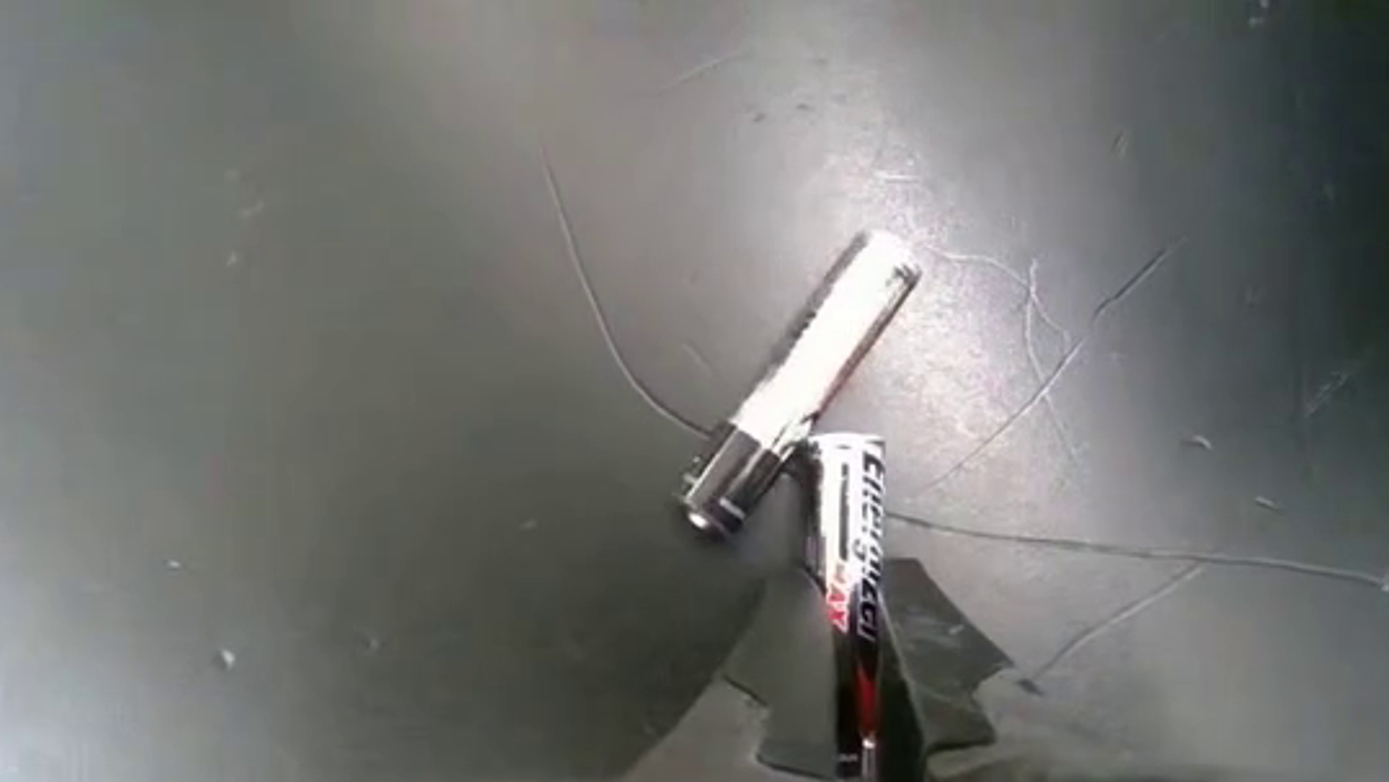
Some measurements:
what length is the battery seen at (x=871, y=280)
About 4.1 centimeters, I think.
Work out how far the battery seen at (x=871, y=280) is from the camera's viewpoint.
The depth is 9.8 centimeters.
